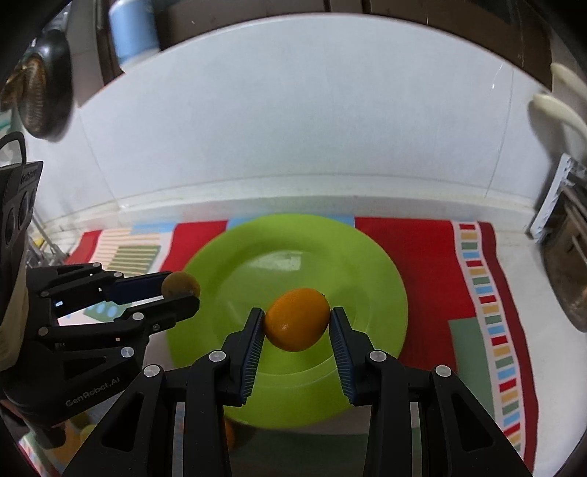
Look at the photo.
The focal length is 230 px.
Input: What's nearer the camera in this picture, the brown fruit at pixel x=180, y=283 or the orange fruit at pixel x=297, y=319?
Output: Between the orange fruit at pixel x=297, y=319 and the brown fruit at pixel x=180, y=283, the nearer to the camera turns out to be the orange fruit.
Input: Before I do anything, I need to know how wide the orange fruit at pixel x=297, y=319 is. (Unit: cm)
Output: A grasp on the orange fruit at pixel x=297, y=319 requires a jaw opening of about 3.6 cm.
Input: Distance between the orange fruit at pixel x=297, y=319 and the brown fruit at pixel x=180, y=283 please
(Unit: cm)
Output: Taking depth into account, the orange fruit at pixel x=297, y=319 and the brown fruit at pixel x=180, y=283 are 9.3 cm apart.
